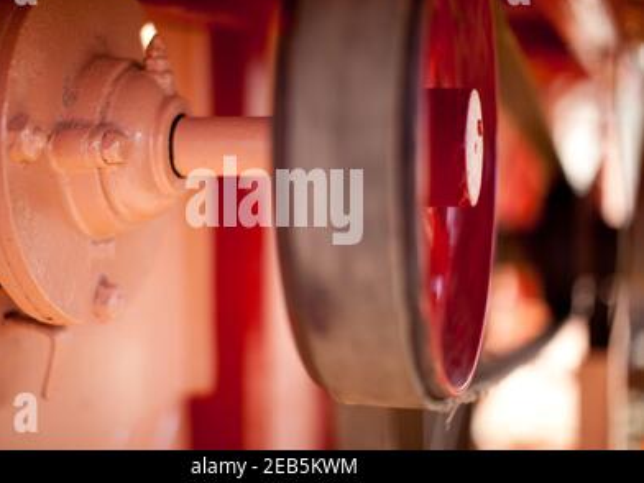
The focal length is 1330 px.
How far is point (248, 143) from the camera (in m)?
0.800
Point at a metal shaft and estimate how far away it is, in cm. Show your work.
Location: (220, 143)
Opposite edges: (173, 147), (270, 142)
Size in the image = sqrt((270 - 173)^2 + (147 - 142)^2) = 97 px
Physical size ≈ 5.9 cm
Depth = focal length * physical size / size in the image = 1330 * 5.9 / 97 = 80.9 cm
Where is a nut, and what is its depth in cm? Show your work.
Location: (27, 140)
Opposite edges: (20, 115), (32, 161)
Size in the image = sqrt((32 - 20)^2 + (161 - 115)^2) = 48 px
Physical size ≈ 2.7 cm
Depth = focal length * physical size / size in the image = 1330 * 2.7 / 48 = 74.8 cm
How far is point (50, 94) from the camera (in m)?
0.793
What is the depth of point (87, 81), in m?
0.822
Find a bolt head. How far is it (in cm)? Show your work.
Location: (107, 301)
Opposite edges: (107, 280), (107, 321)
Size in the image = 321 - 280 = 41 px
Physical size ≈ 2.7 cm
Depth = focal length * physical size / size in the image = 1330 * 2.7 / 41 = 87.6 cm
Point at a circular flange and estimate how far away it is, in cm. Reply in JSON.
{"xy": [18, 145], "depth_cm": 75.0}
